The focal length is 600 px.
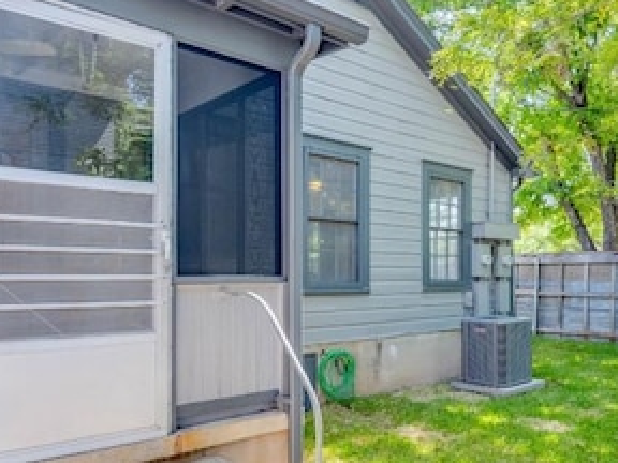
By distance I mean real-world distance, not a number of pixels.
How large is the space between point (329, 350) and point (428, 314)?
171cm

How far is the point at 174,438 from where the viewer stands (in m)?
3.24

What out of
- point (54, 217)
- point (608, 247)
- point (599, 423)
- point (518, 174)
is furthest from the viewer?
point (608, 247)

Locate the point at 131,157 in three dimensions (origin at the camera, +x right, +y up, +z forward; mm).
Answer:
(-862, 363, 3251)

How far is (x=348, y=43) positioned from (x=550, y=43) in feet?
5.95

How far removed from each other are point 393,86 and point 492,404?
3854mm

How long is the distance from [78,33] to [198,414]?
6.63 ft

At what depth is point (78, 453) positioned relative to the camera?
2989 millimetres

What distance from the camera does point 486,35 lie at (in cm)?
467

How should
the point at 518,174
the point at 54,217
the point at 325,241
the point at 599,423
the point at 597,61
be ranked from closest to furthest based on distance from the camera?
1. the point at 54,217
2. the point at 597,61
3. the point at 599,423
4. the point at 325,241
5. the point at 518,174

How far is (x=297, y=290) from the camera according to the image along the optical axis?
3.75m

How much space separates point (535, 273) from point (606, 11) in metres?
7.95

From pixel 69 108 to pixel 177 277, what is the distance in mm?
957

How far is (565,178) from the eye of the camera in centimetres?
1249

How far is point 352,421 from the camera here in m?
5.70

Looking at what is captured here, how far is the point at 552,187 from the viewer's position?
12868 mm

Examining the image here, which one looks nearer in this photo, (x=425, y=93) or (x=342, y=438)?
(x=342, y=438)

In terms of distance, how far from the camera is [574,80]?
1185cm

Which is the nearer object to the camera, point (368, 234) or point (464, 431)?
point (464, 431)

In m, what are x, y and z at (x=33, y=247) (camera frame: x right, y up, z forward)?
(-1.22, -0.08, 2.98)

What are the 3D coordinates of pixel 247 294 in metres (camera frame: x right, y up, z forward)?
(-0.32, -0.36, 3.42)

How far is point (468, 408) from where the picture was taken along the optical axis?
5962 millimetres
